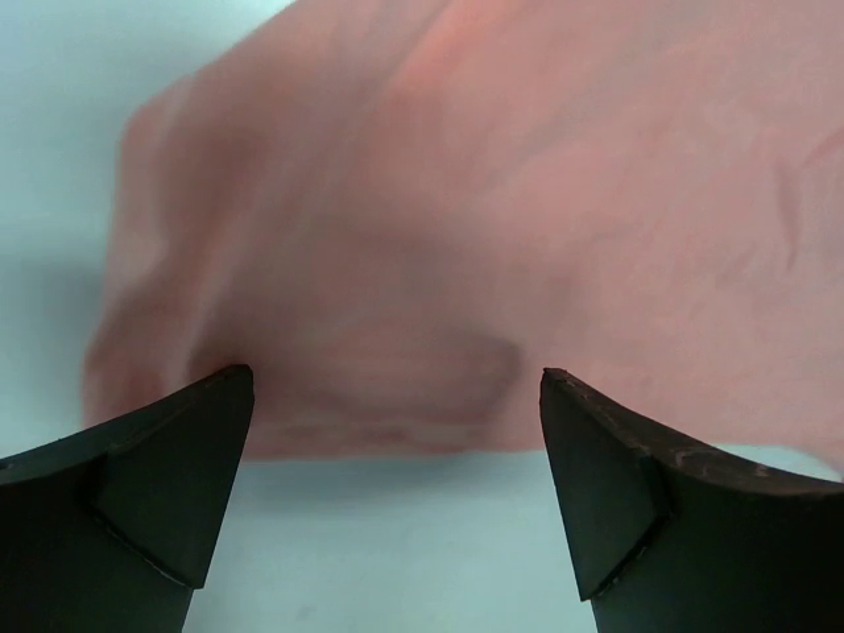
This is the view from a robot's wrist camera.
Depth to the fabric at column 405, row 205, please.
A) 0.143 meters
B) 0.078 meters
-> A
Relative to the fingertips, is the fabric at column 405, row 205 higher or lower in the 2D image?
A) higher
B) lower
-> A
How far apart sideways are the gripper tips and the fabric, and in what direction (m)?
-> 0.003 meters to the right
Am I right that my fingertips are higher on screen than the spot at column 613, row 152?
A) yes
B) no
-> B
